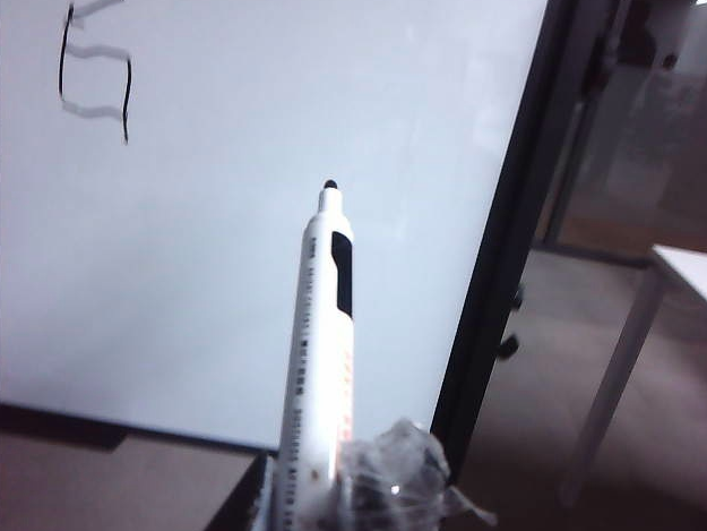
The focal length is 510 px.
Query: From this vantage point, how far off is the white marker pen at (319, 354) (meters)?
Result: 0.12
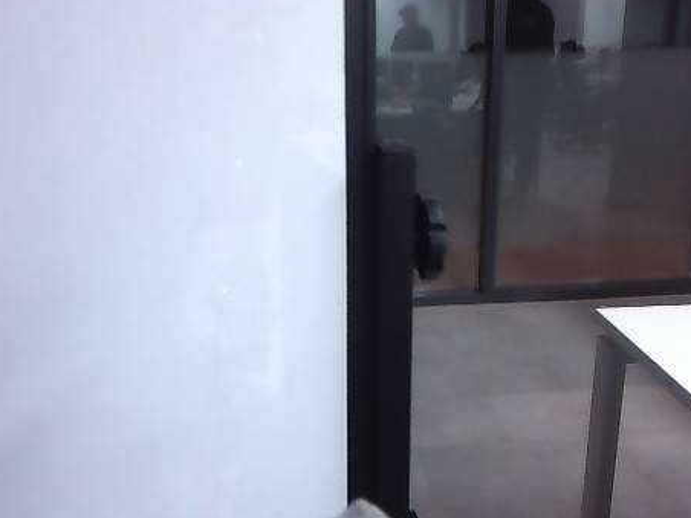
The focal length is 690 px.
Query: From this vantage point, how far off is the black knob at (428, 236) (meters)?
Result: 0.39
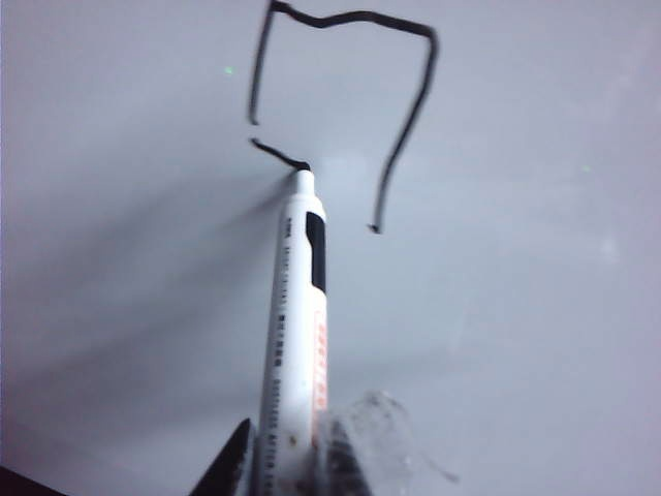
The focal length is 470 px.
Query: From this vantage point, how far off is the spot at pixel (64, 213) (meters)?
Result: 0.22
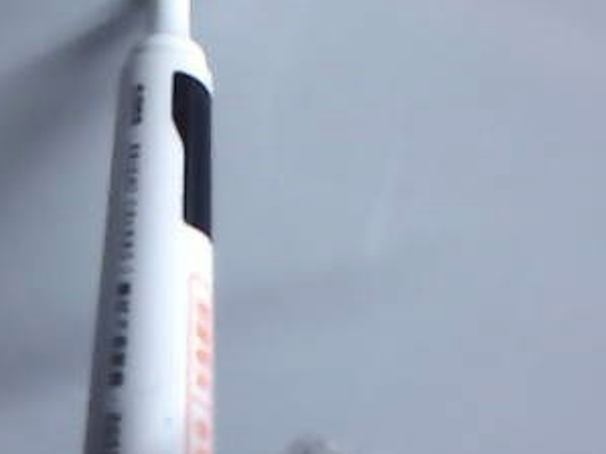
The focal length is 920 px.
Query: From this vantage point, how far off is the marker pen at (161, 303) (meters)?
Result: 0.12
